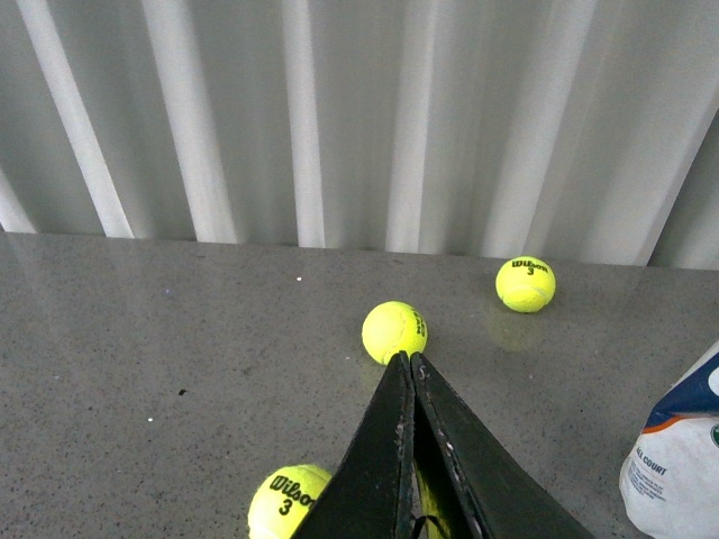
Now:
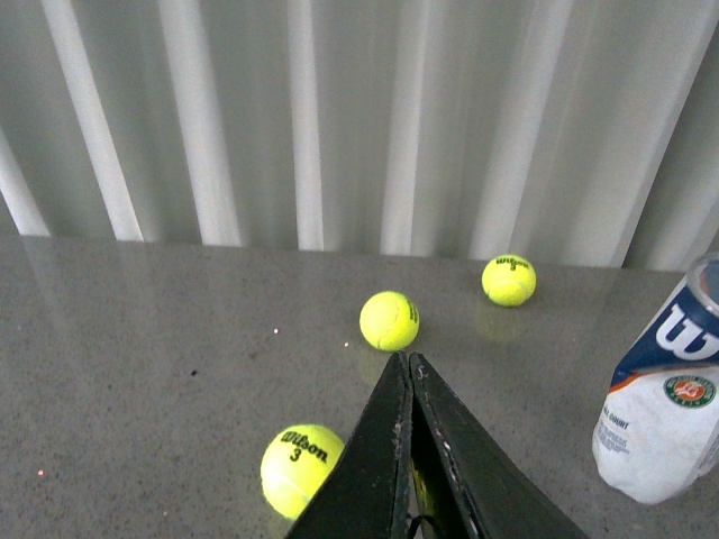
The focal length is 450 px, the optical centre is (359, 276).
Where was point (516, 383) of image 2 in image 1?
[533, 403]
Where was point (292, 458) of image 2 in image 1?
[282, 511]
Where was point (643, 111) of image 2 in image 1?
[680, 96]
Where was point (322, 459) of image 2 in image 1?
hidden
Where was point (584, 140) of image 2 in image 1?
[611, 129]
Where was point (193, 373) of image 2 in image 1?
[181, 392]
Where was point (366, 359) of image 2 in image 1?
[369, 376]
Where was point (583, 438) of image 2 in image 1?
[609, 471]
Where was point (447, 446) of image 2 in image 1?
on the gripper
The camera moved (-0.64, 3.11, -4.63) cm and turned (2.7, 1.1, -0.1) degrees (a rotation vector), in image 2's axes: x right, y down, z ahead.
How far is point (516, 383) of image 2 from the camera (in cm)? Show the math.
Match in image 1: (533, 403)
Lens distortion: small
Without the rotation = (533, 403) rotated by (-2.7, -1.1, 0.1) degrees = (525, 426)
Shift in y = 426 - 383 = 43 px
Pixels from centre = 426 - 276 = 150 px
Depth = (focal length * move down - pixels from centre * move ahead) / shift = (450 * 3.11 - 150 * (-4.63)) / 43 = (1399.5 - (-694.5)) / 43 = 2094 / 43 = 48.7 cm
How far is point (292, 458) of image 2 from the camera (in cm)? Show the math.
Match in image 1: (282, 511)
Lens distortion: small
Without the rotation = (282, 511) rotated by (-2.7, -1.1, 0.1) degrees = (270, 539)
Shift in y = 539 - 458 = 81 px
Pixels from centre = 539 - 276 = 263 px
Depth = (focal length * move down - pixels from centre * move ahead) / shift = (450 * 3.11 - 263 * (-4.63)) / 81 = (1399.5 - (-1217.69)) / 81 = 2617.19 / 81 = 32.3 cm
